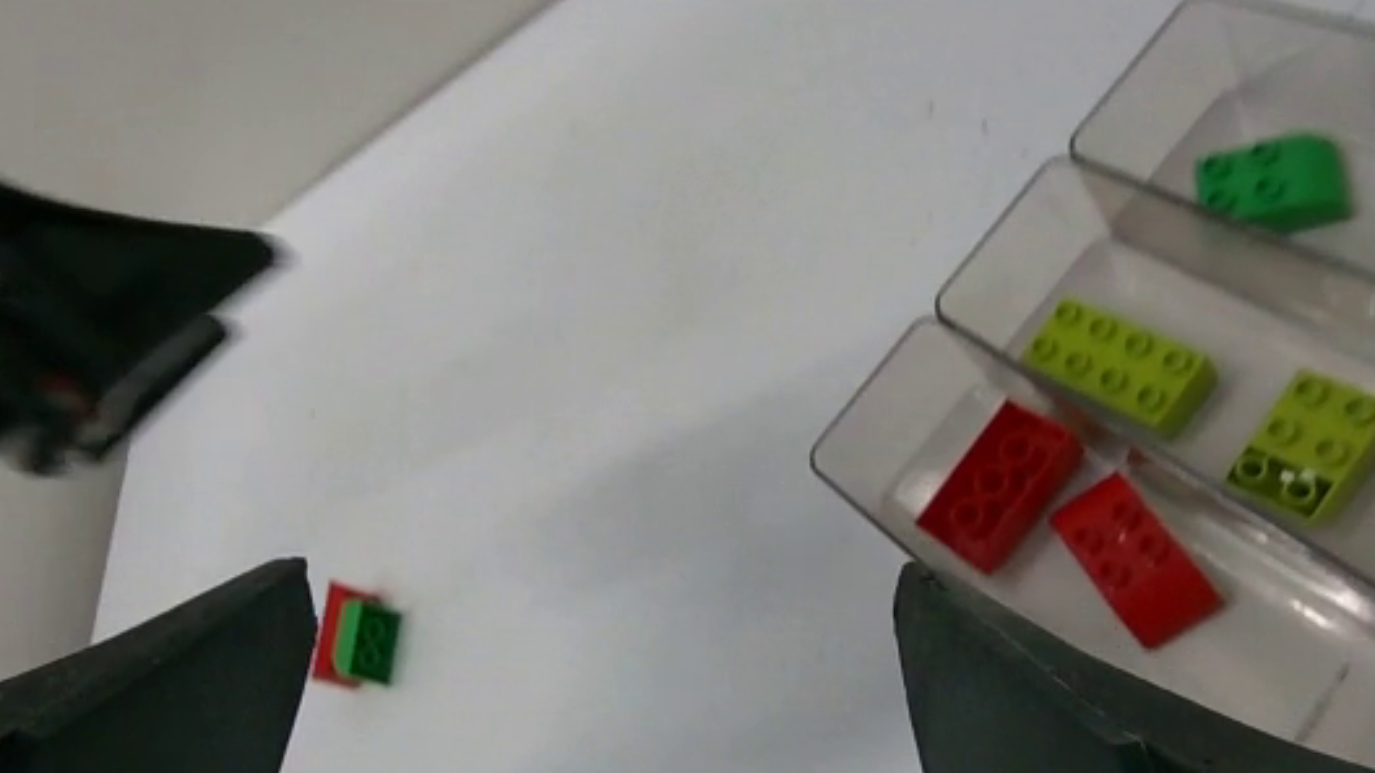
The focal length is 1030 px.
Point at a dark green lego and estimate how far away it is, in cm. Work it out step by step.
Pixel: (365, 644)
Opposite edges: (360, 677), (373, 603)
Size in the image = √((373 − 360)² + (677 − 603)²) = 75 px
Real size ≈ 4.5 cm
Distance from the camera = focal length × real size / size in the image = 1030 × 4.5 / 75 = 61.8 cm
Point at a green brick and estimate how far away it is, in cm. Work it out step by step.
Pixel: (1100, 355)
Opposite edges: (1045, 324), (1200, 404)
Size in the image = √((1200 − 1045)² + (404 − 324)²) = 174 px
Real size ≈ 6.6 cm
Distance from the camera = focal length × real size / size in the image = 1030 × 6.6 / 174 = 39.1 cm
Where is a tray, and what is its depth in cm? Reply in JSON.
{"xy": [1303, 657], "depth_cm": 33.7}
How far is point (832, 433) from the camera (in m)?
0.414
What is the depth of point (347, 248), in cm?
86.0
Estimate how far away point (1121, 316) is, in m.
0.417
